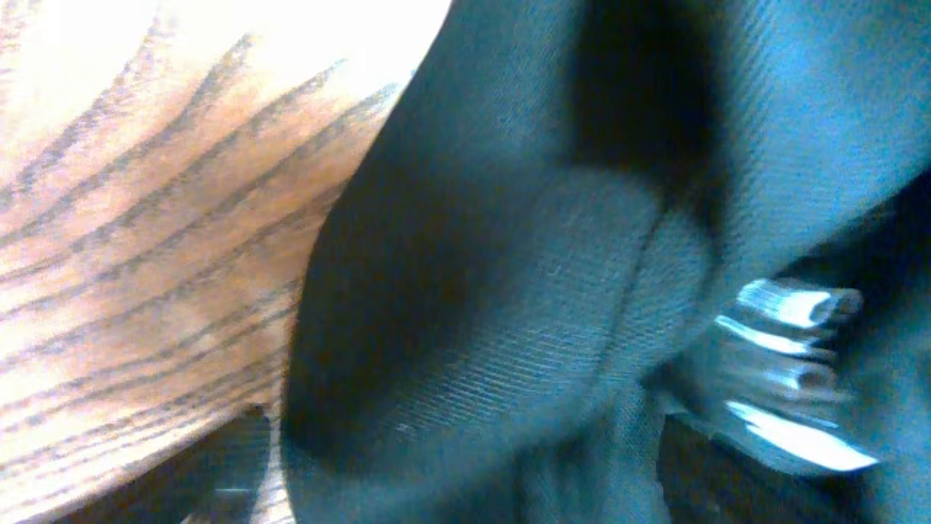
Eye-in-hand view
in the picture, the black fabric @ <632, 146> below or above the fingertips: above
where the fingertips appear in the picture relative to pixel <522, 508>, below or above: above
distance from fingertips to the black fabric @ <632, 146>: 2.8 inches
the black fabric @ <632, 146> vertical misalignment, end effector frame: up: 2.0 inches
